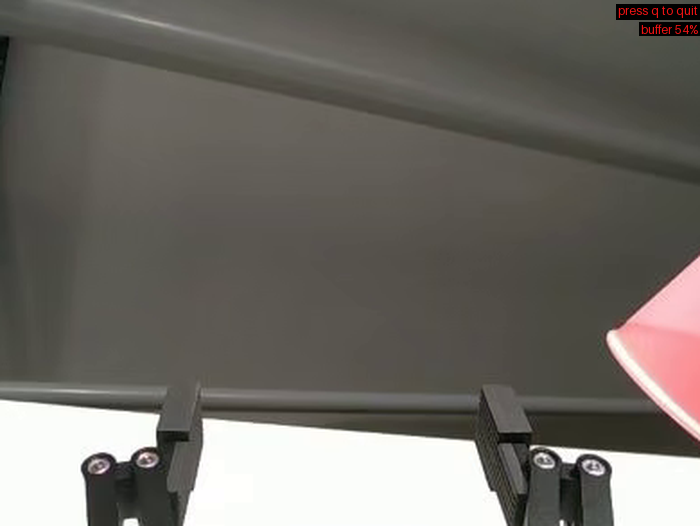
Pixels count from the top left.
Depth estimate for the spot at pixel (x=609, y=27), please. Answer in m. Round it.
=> 1.02 meters
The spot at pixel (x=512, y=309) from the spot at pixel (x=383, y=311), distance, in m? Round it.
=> 0.22 meters
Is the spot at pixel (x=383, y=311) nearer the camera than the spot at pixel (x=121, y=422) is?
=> no
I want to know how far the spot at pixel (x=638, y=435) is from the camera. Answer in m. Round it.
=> 1.29 meters
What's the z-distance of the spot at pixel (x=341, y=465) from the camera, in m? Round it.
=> 0.43 meters
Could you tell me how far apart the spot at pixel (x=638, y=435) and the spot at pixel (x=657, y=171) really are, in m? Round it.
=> 0.60 meters
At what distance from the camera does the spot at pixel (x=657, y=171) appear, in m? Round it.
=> 0.88 meters
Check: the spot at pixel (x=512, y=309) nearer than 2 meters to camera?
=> yes
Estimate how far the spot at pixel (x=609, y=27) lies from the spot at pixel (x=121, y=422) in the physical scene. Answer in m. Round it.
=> 0.90 meters
